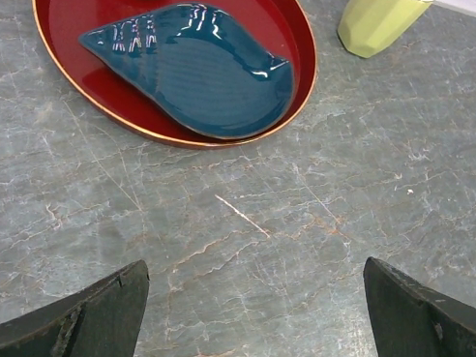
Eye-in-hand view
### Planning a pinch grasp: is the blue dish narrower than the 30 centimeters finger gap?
yes

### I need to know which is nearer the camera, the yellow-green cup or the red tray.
the red tray

